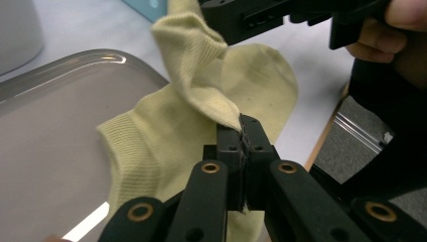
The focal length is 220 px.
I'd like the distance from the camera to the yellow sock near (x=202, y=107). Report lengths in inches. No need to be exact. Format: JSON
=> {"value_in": 4}
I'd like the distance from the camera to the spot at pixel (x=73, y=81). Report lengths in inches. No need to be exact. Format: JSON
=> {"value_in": 5}
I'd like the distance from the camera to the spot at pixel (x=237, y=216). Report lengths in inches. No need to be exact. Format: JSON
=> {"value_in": 4}
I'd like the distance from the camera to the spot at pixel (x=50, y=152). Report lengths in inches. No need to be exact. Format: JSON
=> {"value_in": 4}
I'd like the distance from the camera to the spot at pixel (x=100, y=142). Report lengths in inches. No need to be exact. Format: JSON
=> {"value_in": 5}
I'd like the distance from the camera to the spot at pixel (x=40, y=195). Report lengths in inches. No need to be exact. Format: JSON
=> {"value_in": 4}
